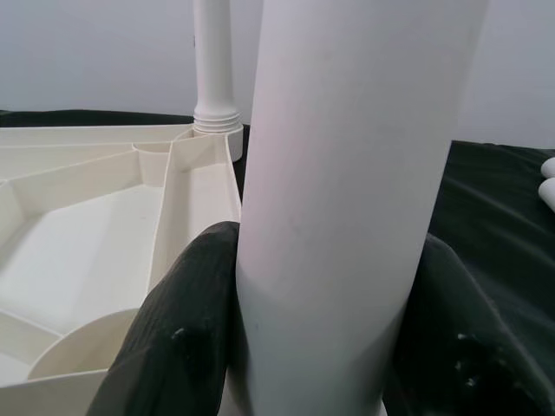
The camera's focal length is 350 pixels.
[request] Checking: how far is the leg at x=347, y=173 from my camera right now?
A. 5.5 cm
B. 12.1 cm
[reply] A
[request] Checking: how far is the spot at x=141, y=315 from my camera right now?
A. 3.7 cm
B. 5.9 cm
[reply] B
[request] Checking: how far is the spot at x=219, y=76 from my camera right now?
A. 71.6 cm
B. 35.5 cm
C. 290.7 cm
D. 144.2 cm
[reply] B
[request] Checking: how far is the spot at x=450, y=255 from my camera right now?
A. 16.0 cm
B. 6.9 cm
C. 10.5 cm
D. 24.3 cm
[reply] B
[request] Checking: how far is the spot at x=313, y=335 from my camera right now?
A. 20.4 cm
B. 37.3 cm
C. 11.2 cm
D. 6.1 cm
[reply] D
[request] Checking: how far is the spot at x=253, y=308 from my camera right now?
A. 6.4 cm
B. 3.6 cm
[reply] A
